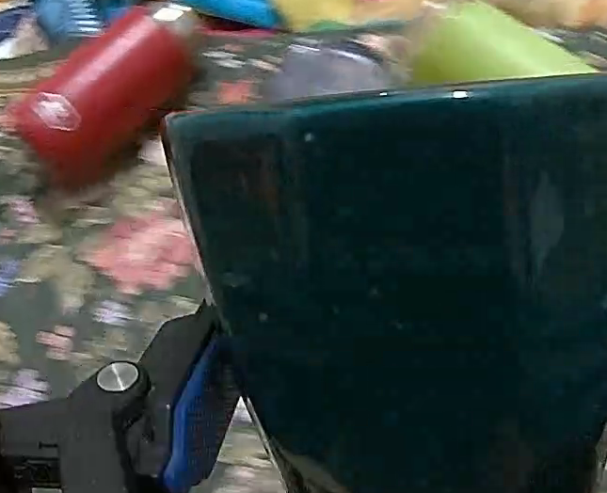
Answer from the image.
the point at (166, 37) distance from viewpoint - 31cm
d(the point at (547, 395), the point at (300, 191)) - 5cm
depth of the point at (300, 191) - 8cm
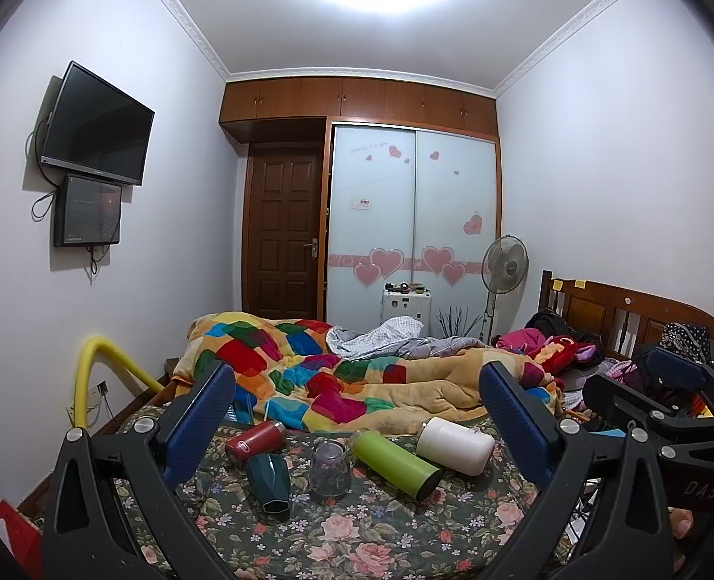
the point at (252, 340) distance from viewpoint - 101cm
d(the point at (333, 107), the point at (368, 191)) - 81cm
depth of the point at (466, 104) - 214cm
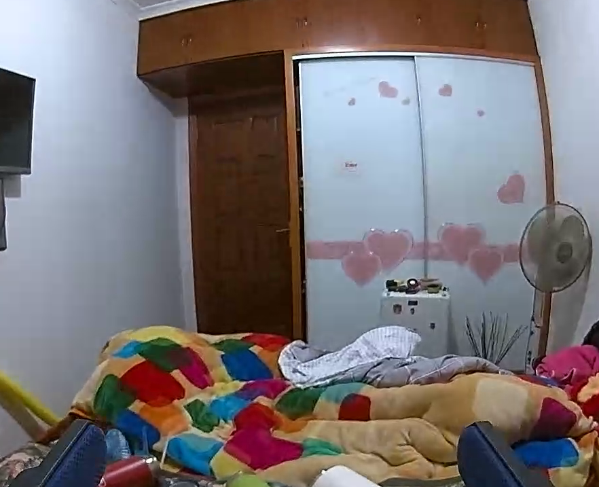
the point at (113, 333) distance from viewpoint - 221cm
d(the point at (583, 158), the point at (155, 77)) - 262cm
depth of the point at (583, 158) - 174cm
